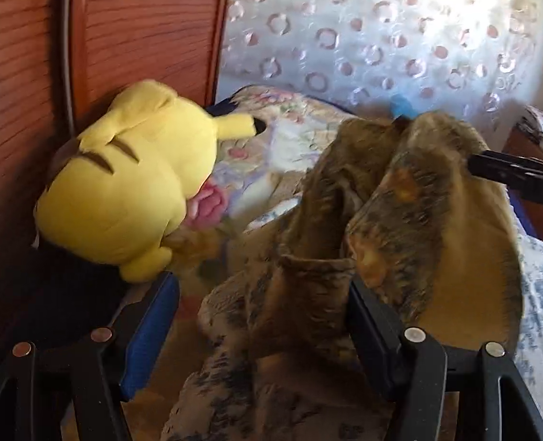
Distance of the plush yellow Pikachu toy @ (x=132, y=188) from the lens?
approximately 38.2 centimetres
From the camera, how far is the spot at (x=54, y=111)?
approximately 37.9 centimetres
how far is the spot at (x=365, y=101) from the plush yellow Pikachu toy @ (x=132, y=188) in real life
approximately 177.1 centimetres
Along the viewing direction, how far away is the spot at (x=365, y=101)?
approximately 176.7 centimetres
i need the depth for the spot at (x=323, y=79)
approximately 173.1 centimetres
